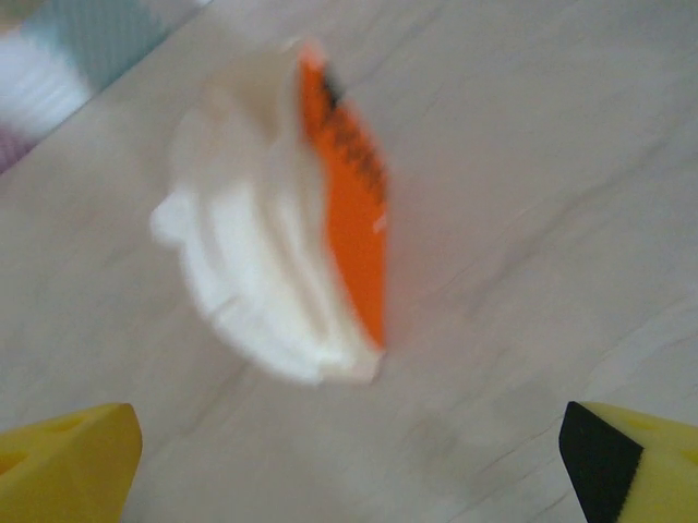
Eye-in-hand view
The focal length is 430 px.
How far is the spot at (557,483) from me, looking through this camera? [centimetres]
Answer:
roughly 19.1 centimetres
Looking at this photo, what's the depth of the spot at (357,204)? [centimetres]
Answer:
roughly 21.6 centimetres
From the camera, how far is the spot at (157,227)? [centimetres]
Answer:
roughly 17.7 centimetres
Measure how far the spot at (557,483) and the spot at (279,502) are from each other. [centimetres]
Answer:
roughly 14.2 centimetres
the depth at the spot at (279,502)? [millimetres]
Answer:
roughly 233 millimetres
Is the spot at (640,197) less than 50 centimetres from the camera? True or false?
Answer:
true
